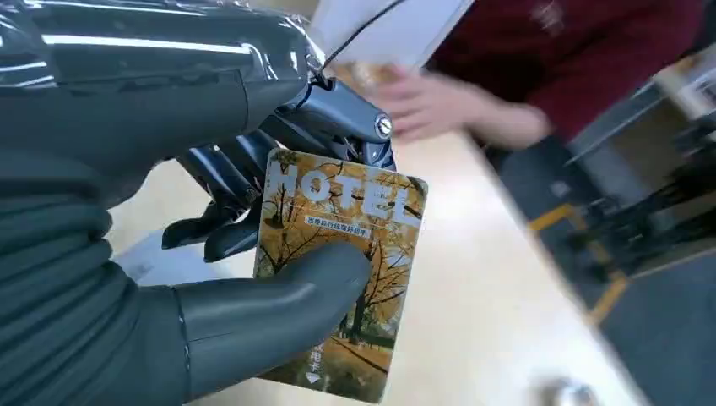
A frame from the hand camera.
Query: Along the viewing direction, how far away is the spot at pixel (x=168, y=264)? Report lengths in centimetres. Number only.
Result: 20.4
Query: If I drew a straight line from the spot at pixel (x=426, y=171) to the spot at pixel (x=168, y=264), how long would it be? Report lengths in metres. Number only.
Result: 0.284
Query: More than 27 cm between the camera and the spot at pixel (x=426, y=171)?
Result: yes
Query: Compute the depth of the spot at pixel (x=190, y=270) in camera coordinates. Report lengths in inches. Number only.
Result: 8.2
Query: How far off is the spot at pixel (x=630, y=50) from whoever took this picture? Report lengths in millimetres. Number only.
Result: 494
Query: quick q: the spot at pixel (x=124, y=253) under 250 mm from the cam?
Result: yes
